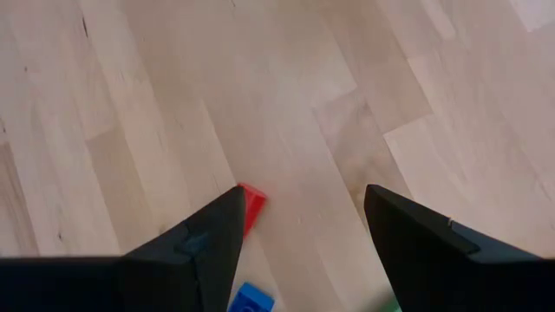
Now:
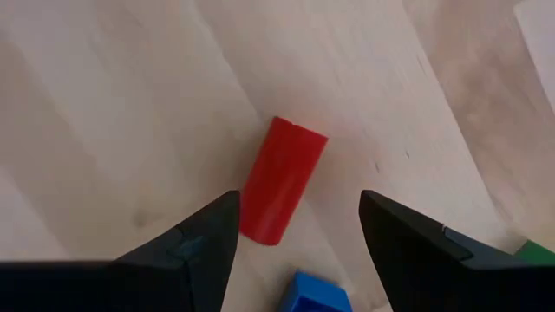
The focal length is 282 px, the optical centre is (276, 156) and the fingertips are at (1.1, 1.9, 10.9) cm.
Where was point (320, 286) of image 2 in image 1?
[260, 295]
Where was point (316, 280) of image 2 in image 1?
[257, 291]
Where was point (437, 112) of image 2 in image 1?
[338, 190]
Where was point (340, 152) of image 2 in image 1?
[277, 207]
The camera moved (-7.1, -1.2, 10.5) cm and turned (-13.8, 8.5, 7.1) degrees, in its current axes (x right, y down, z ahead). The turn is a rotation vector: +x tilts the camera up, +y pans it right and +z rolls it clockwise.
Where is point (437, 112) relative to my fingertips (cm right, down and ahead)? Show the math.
In image 1: (338, 190)
Lens distortion: small
Corrected for the turn = (338, 190) rotated by (13.8, -8.5, -7.1) degrees = (295, 117)
Shift in x = 295 − 437 = -142 px
Pixels from centre = 295 − 276 = 19 px
Depth = (focal length × move right − pixels from centre × move ahead) / shift = (282 × (-7.1) − 19 × 10.5) / (-142) = (-2002.2 − 199.5) / (-142) = -2201.7 / (-142) = 15.5 cm
Right of the camera = (x − centre x) × depth / focal length = (437 − 276) × 15.5 / 282 = 8.8 cm
Down from the camera = (y − centre y) × depth / focal length = (112 − 156) × 15.5 / 282 = -2.4 cm
From the fingertips = (right, down, depth) − fingertips = (8.8, -2.4, 15.5) − (1.1, 1.9, 10.9) = (7.7, -4.3, 4.6) cm
Is that point where the fingertips would close? no
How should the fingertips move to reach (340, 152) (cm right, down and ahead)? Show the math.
In image 1: (277, 207)
Lens distortion: small
Corrected for the turn = (277, 207) rotated by (13.8, -8.5, -7.1) degrees = (237, 141)
Shift in x = 237 − 340 = -103 px
Pixels from centre = 237 − 276 = -39 px
Depth = (focal length × move right − pixels from centre × move ahead) / shift = (282 × (-7.1) − (-39) × 10.5) / (-103) = (-2002.2 − (-409.5)) / (-103) = -1592.7 / (-103) = 15.5 cm
Right of the camera = (x − centre x) × depth / focal length = (340 − 276) × 15.5 / 282 = 3.5 cm
Down from the camera = (y − centre y) × depth / focal length = (152 − 156) × 15.5 / 282 = -0.2 cm
From the fingertips = (right, down, depth) − fingertips = (3.5, -0.2, 15.5) − (1.1, 1.9, 10.9) = (2.4, -2.1, 4.6) cm
Is that point where the fingertips would close? no
